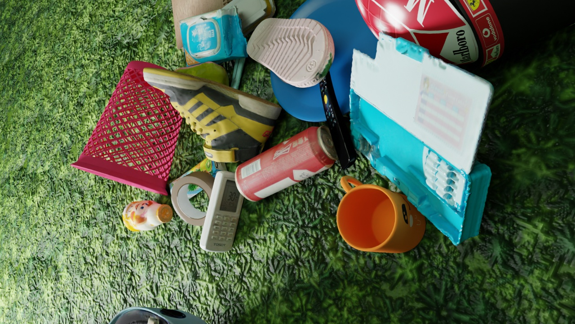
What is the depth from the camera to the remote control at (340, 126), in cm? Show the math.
Opposite edges: (323, 78), (350, 166)
Real size across the view ≈ 13.1 cm
Apparent size = √((350 − 323)² + (166 − 78)²) = 92 px
Focal length ≈ 410 px
Depth = focal length × real size / apparent size = 410 × 13.1 / 92 = 58.4 cm
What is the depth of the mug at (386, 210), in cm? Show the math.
Opposite edges: (336, 217), (425, 217)
Real size across the view ≈ 11.2 cm
Apparent size = 425 − 336 = 89 px
Depth = focal length × real size / apparent size = 410 × 11.2 / 89 = 51.6 cm
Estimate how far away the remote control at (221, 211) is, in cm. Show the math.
Opposite edges: (232, 172), (213, 251)
Real size across the view ≈ 13.9 cm
Apparent size = √((232 − 213)² + (251 − 172)²) = 81 px
Depth = focal length × real size / apparent size = 410 × 13.9 / 81 = 70.4 cm
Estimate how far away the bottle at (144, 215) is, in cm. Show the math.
Opposite edges: (122, 217), (173, 213)
Real size across the view ≈ 10.2 cm
Apparent size = √((173 − 122)² + (217 − 213)²) = 51 px
Depth = focal length × real size / apparent size = 410 × 10.2 / 51 = 82.0 cm
